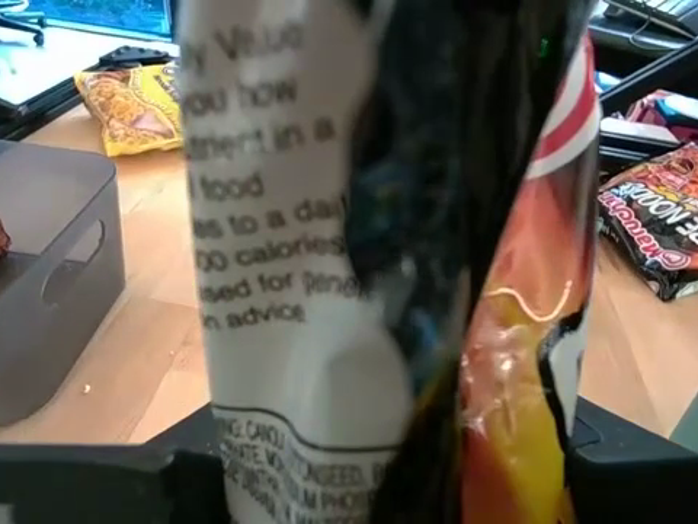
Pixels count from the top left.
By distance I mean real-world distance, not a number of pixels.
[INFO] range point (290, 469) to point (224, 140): 4.3 centimetres
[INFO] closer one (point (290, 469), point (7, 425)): point (290, 469)
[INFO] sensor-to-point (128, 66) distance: 54.4 centimetres
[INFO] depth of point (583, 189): 7.5 centimetres
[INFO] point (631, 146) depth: 54.9 centimetres
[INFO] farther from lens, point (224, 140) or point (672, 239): point (672, 239)
